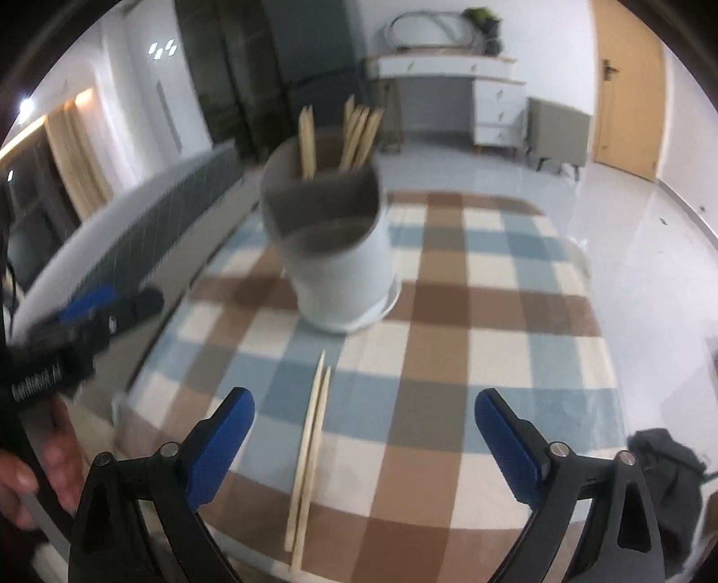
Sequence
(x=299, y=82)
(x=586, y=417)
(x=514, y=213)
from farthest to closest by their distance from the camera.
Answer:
(x=299, y=82)
(x=514, y=213)
(x=586, y=417)

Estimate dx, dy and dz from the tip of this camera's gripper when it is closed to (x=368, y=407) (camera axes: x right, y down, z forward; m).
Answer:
(0.001, 0.048, 0.103)

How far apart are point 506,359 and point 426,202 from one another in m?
0.32

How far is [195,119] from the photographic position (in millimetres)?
1536

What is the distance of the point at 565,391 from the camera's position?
20.4 cm

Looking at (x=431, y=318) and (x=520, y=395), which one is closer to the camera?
(x=520, y=395)

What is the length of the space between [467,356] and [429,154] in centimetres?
178.6

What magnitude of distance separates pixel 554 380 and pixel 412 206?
354 mm

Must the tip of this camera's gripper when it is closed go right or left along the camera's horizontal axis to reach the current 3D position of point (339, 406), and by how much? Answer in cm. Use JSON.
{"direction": "left", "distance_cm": 2.4}

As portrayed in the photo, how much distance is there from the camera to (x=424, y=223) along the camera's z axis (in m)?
0.41

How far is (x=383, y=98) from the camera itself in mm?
1634

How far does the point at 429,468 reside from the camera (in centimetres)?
18.9

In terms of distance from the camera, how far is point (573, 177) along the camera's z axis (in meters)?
1.29

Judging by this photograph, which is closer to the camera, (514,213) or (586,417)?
(586,417)

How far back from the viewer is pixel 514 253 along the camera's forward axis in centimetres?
33.6

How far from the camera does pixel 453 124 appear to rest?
1776 millimetres

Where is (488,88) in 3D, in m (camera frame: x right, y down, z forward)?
(0.743, -1.361, 1.148)

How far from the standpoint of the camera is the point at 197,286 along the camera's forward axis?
39.7 cm

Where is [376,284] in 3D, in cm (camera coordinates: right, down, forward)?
(1.0, -2.5, 25.9)

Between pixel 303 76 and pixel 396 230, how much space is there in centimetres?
162.2

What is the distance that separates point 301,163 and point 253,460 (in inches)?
11.24

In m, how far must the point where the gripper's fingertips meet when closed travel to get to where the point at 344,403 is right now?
0.12

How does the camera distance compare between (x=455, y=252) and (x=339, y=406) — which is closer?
(x=339, y=406)

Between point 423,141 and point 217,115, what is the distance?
5.429 ft

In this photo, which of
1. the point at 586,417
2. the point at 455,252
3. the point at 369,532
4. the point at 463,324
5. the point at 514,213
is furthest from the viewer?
the point at 514,213

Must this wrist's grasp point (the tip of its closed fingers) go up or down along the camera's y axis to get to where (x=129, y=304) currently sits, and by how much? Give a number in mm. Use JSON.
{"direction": "up", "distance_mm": 40}

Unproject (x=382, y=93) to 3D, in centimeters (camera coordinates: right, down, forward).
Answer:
(12.5, -165.0, 161.3)
